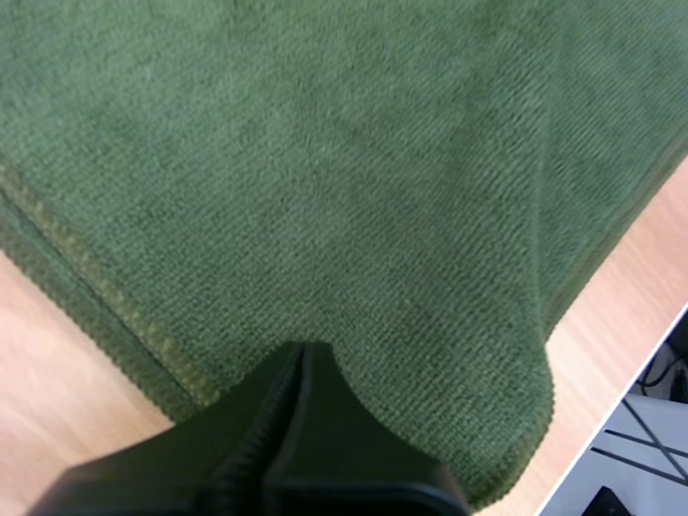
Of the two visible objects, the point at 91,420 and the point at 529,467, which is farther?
the point at 529,467

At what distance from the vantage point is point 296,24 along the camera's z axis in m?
0.134

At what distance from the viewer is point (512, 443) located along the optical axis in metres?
0.124

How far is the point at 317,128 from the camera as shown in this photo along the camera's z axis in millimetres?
133

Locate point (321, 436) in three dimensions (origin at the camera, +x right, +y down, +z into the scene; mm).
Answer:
(-5, 29, 66)

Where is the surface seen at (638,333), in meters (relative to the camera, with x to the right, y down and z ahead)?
(0.111, 0.030, 0.161)

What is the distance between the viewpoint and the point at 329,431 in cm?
6.9

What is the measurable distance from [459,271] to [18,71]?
136 millimetres

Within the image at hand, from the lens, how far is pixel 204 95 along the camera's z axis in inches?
4.95

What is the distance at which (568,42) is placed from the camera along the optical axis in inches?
6.05

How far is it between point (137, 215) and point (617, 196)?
162mm

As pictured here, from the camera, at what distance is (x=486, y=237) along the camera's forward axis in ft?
0.427

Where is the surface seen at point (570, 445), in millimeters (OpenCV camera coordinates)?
(78, 67, 147)

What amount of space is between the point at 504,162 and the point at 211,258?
95mm

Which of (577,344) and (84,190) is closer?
(84,190)

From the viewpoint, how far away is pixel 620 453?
61.5cm

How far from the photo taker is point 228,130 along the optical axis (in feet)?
0.414

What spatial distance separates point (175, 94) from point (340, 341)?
88 millimetres

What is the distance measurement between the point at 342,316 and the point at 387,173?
0.048 m

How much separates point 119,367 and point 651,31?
22.7 cm
